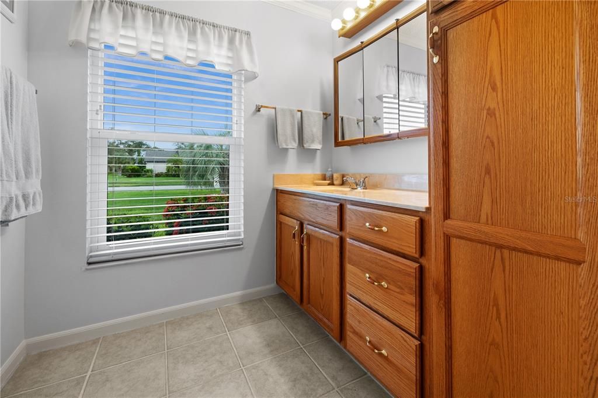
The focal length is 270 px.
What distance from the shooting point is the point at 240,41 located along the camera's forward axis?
2.00 m

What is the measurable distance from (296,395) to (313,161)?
5.65 feet

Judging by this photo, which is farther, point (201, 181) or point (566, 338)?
point (201, 181)

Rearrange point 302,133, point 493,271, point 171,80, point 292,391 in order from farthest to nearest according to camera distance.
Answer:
point 302,133 > point 171,80 > point 292,391 > point 493,271

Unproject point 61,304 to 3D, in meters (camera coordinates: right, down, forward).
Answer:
(-1.42, 0.63, 1.64)

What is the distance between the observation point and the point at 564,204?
2.12 feet

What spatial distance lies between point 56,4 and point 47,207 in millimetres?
1173

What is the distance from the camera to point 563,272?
65 centimetres

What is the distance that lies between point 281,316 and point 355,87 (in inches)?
71.2

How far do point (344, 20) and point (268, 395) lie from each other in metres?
2.54

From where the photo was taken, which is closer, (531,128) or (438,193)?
(531,128)

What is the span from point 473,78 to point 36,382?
7.45 feet

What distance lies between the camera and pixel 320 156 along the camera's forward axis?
2475 mm

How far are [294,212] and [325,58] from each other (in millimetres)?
1484

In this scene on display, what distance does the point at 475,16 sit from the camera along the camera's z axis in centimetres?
81

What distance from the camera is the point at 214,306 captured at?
207 cm

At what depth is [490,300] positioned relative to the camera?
79 centimetres

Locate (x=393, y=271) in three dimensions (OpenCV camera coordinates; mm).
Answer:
(383, 291, 1104)

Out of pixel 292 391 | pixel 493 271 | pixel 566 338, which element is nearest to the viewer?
pixel 566 338

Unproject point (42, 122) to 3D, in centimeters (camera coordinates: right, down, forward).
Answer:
(-146, -44, 156)

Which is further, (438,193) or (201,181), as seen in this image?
(201,181)

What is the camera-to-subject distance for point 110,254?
1.76 m

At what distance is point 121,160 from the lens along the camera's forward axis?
5.87ft
